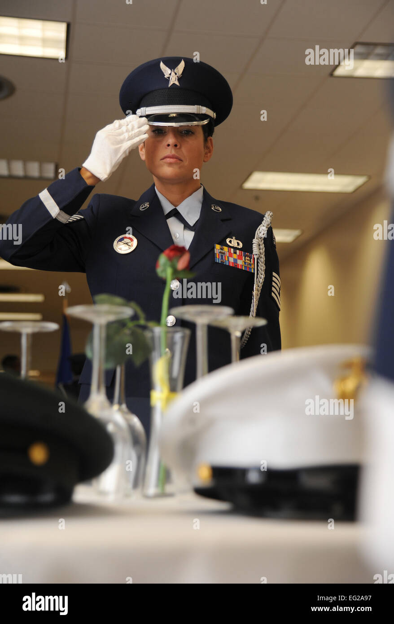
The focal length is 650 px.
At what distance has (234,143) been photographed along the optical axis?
4.72 m

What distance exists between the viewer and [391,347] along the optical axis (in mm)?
376

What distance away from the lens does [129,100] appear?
1440mm

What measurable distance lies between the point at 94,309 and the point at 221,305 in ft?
2.18

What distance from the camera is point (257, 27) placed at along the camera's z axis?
10.8 feet

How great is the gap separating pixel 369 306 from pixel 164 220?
89 cm

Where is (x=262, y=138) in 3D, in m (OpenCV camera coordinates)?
(0.47, -1.24, 4.66)

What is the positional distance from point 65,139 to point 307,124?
1720mm

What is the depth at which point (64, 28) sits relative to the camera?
3389 mm

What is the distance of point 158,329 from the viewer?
2.14 feet

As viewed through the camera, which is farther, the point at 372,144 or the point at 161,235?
the point at 372,144

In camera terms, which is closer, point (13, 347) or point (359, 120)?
point (359, 120)

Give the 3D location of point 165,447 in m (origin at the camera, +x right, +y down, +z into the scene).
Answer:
(-0.02, 0.10, 0.50)

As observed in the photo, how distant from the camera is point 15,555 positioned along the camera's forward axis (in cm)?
39

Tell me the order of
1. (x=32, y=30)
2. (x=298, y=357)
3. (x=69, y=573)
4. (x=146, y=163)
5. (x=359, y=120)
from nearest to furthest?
(x=69, y=573), (x=298, y=357), (x=146, y=163), (x=32, y=30), (x=359, y=120)

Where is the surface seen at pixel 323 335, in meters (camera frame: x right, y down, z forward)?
(1.34, 0.25, 6.91)

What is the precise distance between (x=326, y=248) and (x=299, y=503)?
6.59m

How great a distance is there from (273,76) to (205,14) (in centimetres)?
72

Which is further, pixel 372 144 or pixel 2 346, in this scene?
pixel 2 346

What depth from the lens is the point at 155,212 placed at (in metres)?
1.31

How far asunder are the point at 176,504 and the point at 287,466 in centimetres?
15

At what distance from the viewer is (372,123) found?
445 cm

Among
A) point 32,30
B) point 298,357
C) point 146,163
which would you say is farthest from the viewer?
point 32,30
